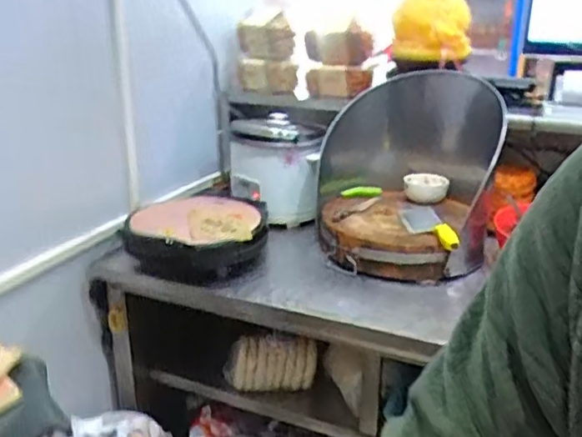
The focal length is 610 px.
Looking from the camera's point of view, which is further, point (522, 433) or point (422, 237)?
point (422, 237)

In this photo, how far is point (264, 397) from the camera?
138.1cm

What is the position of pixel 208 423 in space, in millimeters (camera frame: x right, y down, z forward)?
(-202, 503, 1511)

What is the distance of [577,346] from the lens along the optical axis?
250 millimetres

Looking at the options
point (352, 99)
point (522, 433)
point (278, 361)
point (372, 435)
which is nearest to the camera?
point (522, 433)

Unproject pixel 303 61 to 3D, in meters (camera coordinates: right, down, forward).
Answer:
(0.034, -0.439, 1.717)

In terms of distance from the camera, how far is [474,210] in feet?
4.23

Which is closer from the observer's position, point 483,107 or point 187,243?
point 187,243

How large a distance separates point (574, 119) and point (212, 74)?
1.04m

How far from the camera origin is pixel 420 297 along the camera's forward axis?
1.20 meters

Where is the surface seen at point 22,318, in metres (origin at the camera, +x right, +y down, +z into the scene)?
(-0.591, 0.221, 1.351)

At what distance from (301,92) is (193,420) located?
0.94 m

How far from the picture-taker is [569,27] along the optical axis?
1388 millimetres

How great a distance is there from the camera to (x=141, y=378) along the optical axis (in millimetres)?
1452

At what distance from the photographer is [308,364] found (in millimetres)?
1351

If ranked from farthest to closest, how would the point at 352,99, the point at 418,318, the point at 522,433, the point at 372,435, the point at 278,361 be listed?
1. the point at 352,99
2. the point at 278,361
3. the point at 372,435
4. the point at 418,318
5. the point at 522,433

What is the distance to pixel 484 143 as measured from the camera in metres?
1.42

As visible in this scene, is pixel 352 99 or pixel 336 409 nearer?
pixel 336 409

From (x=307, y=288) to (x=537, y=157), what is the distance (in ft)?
2.35

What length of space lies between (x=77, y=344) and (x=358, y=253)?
0.72 metres

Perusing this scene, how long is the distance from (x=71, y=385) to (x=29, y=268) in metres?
0.42

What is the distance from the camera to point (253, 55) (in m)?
1.74

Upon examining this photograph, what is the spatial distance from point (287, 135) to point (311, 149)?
92mm
